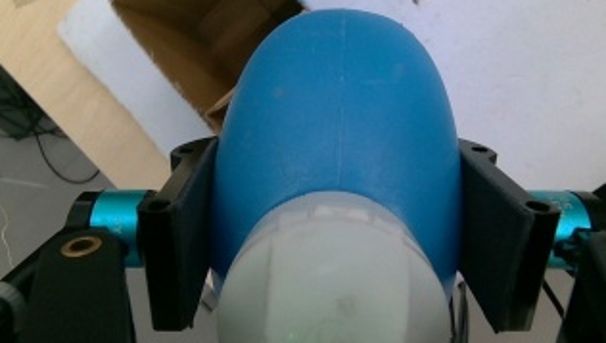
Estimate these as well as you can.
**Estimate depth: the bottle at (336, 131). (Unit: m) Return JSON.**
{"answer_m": 0.086}

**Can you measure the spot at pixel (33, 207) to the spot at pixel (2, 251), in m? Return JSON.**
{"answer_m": 0.201}

